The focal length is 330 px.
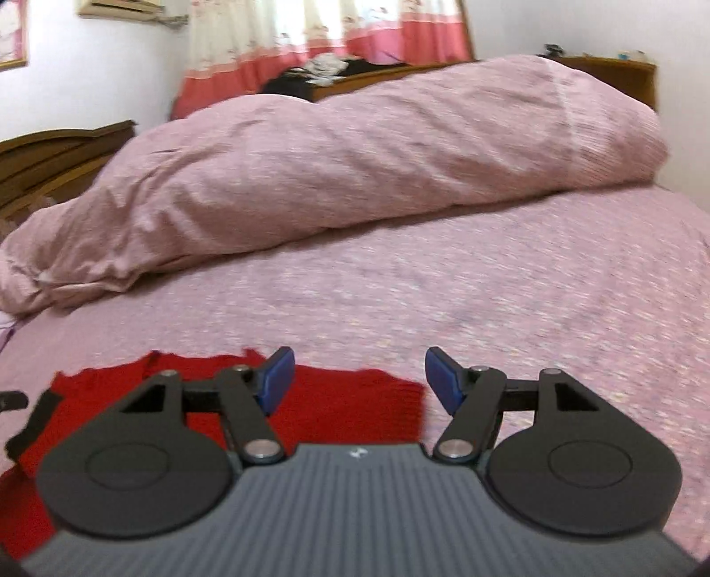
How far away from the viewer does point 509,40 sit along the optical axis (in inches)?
74.47

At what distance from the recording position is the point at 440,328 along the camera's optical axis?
279 mm

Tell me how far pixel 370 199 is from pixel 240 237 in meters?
0.207

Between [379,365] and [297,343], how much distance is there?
0.090 meters

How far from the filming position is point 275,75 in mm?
2157

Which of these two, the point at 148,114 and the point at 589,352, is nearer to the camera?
the point at 589,352

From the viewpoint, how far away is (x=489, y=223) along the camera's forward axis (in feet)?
1.371

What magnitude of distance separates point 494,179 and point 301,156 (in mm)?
280

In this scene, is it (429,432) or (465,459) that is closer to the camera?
(465,459)

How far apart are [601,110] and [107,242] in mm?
961

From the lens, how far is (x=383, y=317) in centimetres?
31.1

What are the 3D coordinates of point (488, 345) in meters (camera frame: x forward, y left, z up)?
(0.246, -0.104, -0.058)

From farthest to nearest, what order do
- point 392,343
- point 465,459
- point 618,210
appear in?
point 618,210, point 392,343, point 465,459

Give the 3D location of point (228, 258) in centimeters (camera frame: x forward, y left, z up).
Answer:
(51.5, 21.5, 2.5)

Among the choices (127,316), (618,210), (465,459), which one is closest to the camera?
(465,459)

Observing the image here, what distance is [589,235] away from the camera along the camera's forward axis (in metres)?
0.335

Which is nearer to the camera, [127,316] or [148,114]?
[127,316]

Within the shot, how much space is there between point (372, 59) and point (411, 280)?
2377 mm

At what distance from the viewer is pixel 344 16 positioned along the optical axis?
1.977 metres

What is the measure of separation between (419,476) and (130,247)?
602 mm

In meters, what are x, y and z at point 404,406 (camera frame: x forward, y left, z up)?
(0.199, -0.029, -0.086)

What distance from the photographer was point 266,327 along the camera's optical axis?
1.111 ft

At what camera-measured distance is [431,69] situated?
1877 mm
